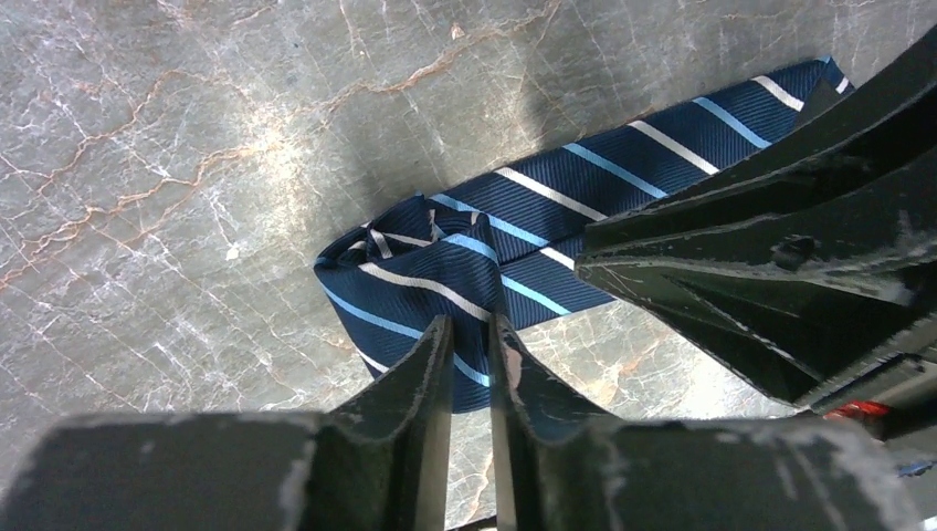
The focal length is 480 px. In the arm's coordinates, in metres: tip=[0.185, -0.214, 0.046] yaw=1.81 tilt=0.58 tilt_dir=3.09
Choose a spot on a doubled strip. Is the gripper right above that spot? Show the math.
Doubled strip: pixel (642, 126)
Spot straight below the gripper: (452, 284)
Error right in the picture ≈ 0.070 m
Error up in the picture ≈ 0.058 m
Picture right, in the arm's axes = (cos(yaw), sin(yaw)) = (cos(1.81), sin(1.81)) = (-0.237, 0.972)
Picture up, in the arm's axes = (-sin(yaw), cos(yaw)) = (-0.972, -0.237)
Move = error right × picture right + error up × picture up = 0.070 × (-0.237, 0.972) + 0.058 × (-0.972, -0.237) = (-0.073, 0.054) m
Goal = tip + move = (0.185, -0.214) + (-0.073, 0.054) = (0.112, -0.160) m
Distance to move = √((-0.073)² + 0.054²) = 0.091 m
Lined up (within 0.02 m)? 0.091 ≥ 0.02, so no
